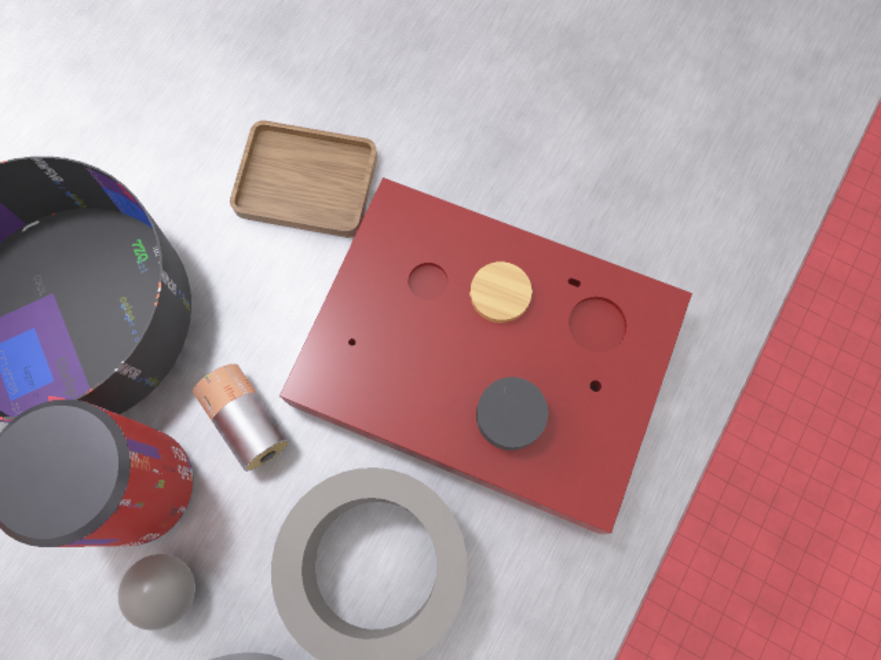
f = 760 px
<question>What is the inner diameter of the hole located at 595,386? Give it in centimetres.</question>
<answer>0.7</answer>
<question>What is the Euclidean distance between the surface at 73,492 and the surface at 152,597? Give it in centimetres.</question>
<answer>8.9</answer>
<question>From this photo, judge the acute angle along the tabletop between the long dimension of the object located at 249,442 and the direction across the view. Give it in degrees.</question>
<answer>54</answer>
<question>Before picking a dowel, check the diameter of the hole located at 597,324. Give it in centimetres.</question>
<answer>3.7</answer>
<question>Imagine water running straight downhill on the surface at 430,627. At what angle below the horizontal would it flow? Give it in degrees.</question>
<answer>0</answer>
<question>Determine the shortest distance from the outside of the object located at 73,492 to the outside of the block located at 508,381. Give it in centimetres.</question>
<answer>7.1</answer>
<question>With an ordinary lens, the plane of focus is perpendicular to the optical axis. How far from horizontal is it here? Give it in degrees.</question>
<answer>16</answer>
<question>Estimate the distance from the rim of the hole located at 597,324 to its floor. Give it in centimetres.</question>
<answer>0.6</answer>
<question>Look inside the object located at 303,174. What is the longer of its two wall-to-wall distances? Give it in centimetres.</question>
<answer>8.5</answer>
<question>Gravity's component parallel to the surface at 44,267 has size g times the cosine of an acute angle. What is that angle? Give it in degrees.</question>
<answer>90</answer>
